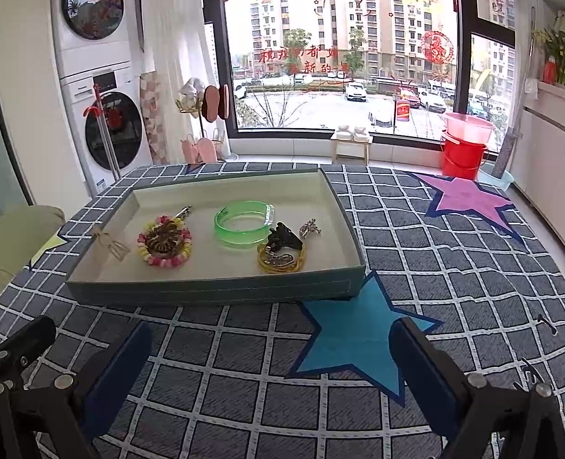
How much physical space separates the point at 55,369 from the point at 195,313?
0.153m

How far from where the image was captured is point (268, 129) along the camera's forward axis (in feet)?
6.826

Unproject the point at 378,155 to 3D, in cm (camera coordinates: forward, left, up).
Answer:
(194.7, -70.7, 54.4)

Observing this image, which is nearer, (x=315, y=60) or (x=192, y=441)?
(x=192, y=441)

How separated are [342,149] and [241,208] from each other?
168.3 cm

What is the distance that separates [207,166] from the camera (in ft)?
1.668

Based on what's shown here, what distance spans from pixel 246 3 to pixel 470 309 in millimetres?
2177

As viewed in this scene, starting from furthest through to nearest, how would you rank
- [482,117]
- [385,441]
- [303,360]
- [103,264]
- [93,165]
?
[482,117] > [93,165] > [103,264] > [303,360] > [385,441]

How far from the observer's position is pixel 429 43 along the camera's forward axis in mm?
1453

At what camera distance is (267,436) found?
0.145 m

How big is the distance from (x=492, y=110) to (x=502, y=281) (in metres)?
2.106

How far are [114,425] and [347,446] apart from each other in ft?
0.538

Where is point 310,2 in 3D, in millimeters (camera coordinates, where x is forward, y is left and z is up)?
(1470, -217, 1570)

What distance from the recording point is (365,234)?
322mm

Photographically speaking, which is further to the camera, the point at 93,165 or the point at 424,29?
the point at 424,29

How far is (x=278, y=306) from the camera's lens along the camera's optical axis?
0.240 m

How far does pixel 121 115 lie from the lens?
1.452 metres

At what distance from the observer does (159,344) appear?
206 mm

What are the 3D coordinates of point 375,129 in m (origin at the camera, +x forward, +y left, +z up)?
(1.928, -0.695, 0.743)

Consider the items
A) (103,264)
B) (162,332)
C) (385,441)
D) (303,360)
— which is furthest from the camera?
(103,264)

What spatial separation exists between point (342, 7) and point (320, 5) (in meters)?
0.154

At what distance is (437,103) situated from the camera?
1.688 meters

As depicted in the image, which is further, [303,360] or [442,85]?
[442,85]
